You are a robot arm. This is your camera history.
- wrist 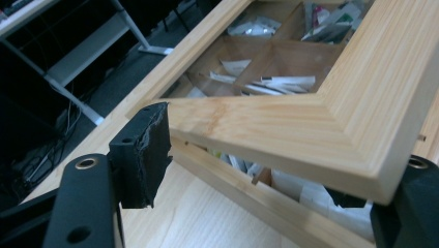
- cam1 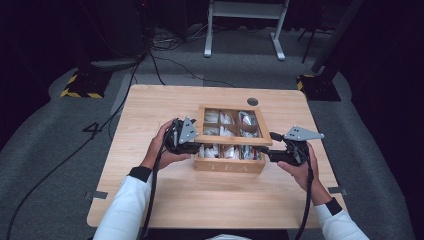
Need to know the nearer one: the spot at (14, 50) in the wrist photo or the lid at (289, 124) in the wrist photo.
the lid at (289, 124) in the wrist photo
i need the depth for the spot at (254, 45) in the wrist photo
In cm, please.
about 25.3 cm
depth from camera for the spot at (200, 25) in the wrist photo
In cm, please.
about 49.6 cm
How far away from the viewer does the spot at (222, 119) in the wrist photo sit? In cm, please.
about 12.1 cm
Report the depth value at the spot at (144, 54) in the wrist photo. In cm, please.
about 206.6 cm
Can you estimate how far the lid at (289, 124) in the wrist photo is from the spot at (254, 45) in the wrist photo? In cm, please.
about 19.0 cm
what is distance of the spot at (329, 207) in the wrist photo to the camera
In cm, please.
about 12.4 cm
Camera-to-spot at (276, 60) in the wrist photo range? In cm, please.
about 24.4 cm
